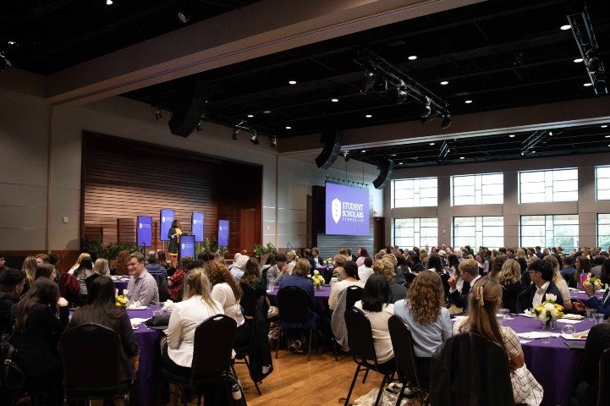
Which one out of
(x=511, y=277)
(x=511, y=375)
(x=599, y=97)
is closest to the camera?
(x=511, y=375)

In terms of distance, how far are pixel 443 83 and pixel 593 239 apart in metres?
11.7

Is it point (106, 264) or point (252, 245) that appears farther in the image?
point (252, 245)

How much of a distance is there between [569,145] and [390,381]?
52.3 feet

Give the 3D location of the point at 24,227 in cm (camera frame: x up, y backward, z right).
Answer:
(-48, -958, -541)

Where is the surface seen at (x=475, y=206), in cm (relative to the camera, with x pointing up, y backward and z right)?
(-17, -2115, 714)

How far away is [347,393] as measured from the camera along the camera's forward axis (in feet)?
16.4

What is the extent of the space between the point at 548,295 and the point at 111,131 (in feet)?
32.0

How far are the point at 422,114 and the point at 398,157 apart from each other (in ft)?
29.7

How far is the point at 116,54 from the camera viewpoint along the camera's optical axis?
8827mm

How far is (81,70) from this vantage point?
9391 millimetres

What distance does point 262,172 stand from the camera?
15479 millimetres

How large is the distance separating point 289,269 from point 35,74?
21.0 feet

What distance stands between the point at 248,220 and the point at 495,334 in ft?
42.0

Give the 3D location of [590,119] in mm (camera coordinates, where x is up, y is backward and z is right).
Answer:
(1955, -12056, 6717)

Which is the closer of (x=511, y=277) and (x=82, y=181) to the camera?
(x=511, y=277)

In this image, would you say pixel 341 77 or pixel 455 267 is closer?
pixel 455 267

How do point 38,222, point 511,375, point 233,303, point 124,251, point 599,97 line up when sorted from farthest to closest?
point 599,97 → point 38,222 → point 124,251 → point 233,303 → point 511,375

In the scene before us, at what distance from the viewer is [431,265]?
8.82 metres

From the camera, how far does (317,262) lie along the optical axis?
40.9ft

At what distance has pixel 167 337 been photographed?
3.82 meters

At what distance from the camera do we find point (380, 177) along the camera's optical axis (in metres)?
18.5

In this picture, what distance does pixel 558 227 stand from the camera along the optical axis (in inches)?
777
